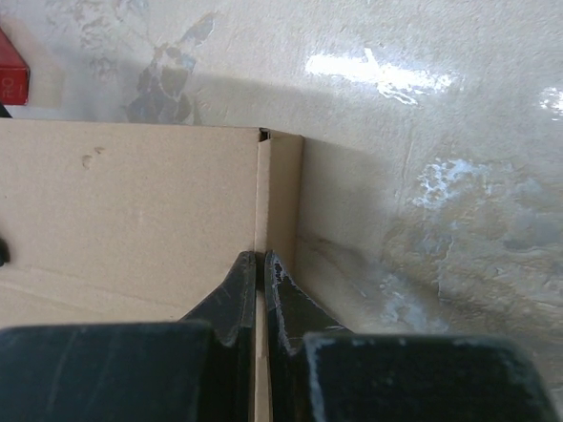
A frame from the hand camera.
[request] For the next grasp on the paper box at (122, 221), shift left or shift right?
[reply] Left.
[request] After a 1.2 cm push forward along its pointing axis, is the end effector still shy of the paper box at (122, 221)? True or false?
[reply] True.
